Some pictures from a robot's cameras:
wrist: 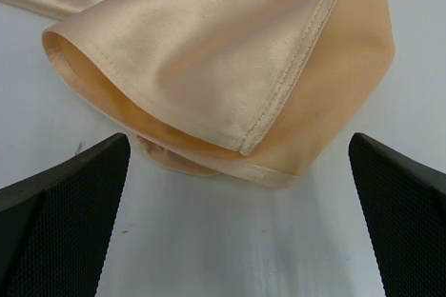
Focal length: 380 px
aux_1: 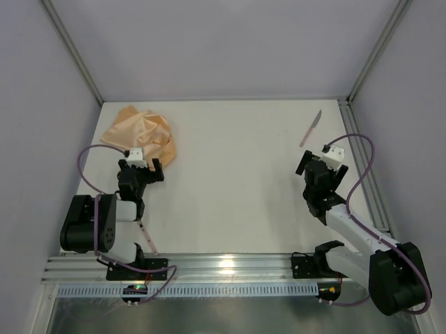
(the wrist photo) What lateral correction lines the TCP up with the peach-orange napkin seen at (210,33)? Left 0.016 metres
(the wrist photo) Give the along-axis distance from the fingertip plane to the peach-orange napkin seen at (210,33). 0.076 metres
